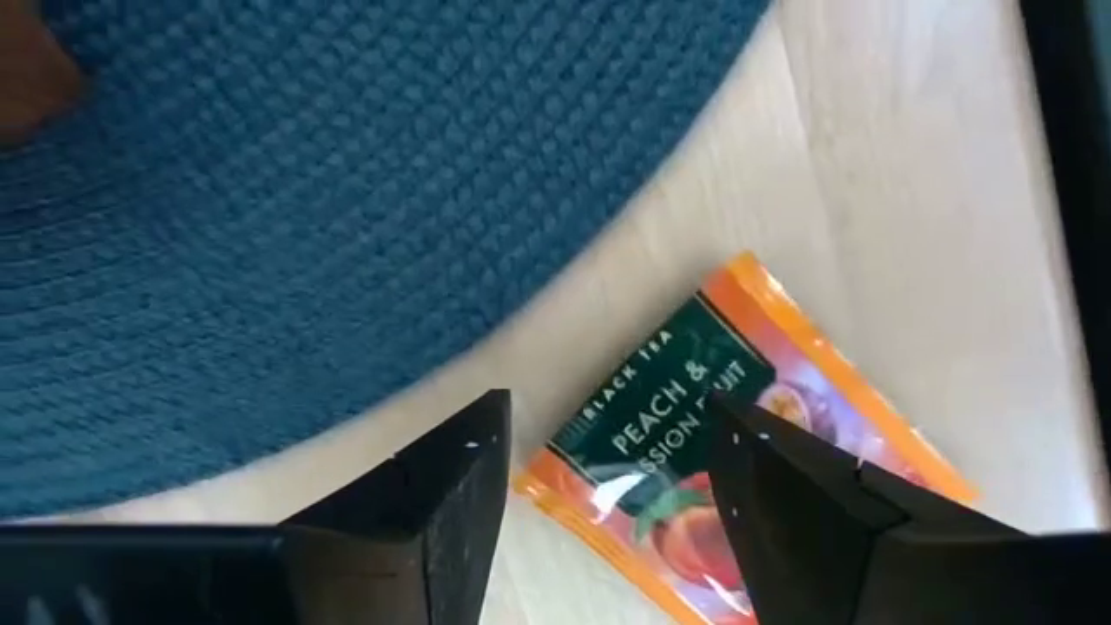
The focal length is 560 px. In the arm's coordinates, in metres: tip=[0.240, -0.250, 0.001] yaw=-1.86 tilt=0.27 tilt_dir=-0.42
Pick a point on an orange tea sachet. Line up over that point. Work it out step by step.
Orange tea sachet: at (670, 412)
Where the gripper would land: (610, 411)
Gap right in the image ≈ 0.012 m
Gap up in the image ≈ -0.001 m
Image right, in the arm's axes = (cos(yaw), sin(yaw)) = (cos(-1.86), sin(-1.86)) = (-0.285, -0.958)
Image up, in the arm's axes = (-sin(yaw), cos(yaw)) = (0.958, -0.285)
Move = gap right × image right + gap up × image up = 0.012 × (-0.285, -0.958) + (-0.001) × (0.958, -0.285) = (-0.004, -0.011) m
Goal = tip + move = (0.240, -0.250) + (-0.004, -0.011) = (0.236, -0.261) m
Length of the move = √((-0.004)² + (-0.011)²) = 0.012 m
Already lined up (within 0.02 m)? 0.012 < 0.02, so yes
